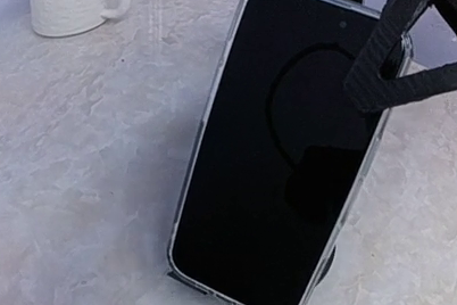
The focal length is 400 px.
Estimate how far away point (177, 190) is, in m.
0.276
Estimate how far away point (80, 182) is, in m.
0.266
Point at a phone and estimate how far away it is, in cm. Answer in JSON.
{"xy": [285, 146], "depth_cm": 17.9}
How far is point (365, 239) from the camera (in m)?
0.271
